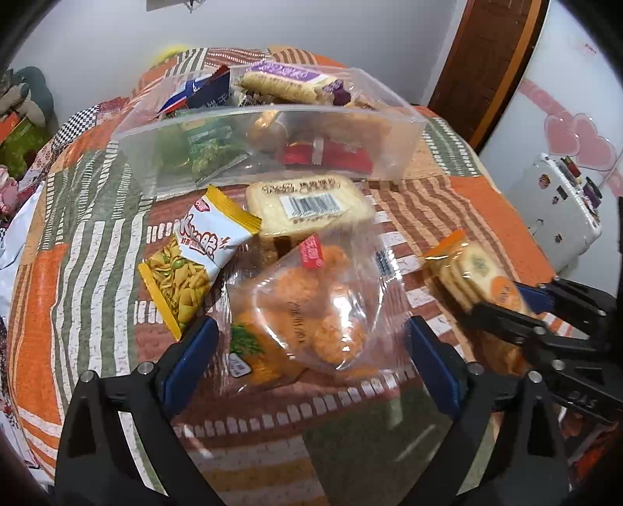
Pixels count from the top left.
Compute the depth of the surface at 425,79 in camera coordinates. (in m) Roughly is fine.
1.62 m
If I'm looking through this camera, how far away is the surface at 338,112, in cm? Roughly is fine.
15 cm
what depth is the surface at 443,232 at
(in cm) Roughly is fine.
19 cm
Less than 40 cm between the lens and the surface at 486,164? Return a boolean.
false
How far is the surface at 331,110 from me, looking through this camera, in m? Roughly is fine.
0.15 m
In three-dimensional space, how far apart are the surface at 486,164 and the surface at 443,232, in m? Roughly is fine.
1.28 m
